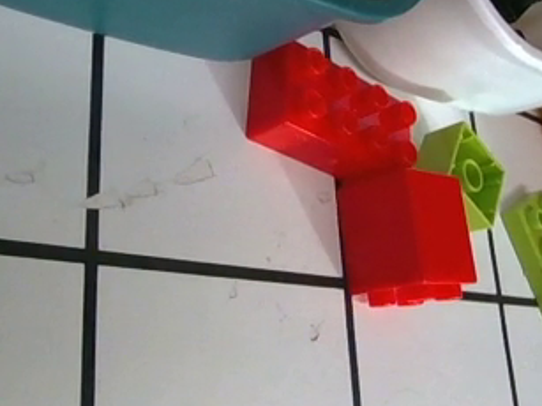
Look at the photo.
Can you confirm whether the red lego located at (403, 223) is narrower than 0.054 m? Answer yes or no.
yes
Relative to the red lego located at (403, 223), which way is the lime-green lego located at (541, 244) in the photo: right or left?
right
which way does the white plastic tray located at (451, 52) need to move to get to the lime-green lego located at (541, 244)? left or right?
right
